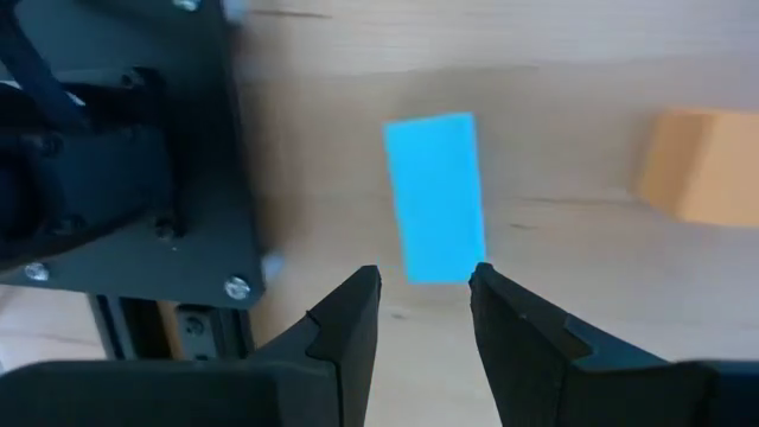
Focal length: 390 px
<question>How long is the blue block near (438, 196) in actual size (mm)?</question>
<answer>about 61 millimeters</answer>
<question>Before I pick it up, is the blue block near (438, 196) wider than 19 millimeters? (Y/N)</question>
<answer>Y</answer>
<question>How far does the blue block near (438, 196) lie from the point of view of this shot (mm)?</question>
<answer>about 135 millimeters</answer>
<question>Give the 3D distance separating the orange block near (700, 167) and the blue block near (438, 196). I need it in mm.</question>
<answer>about 77 millimeters</answer>
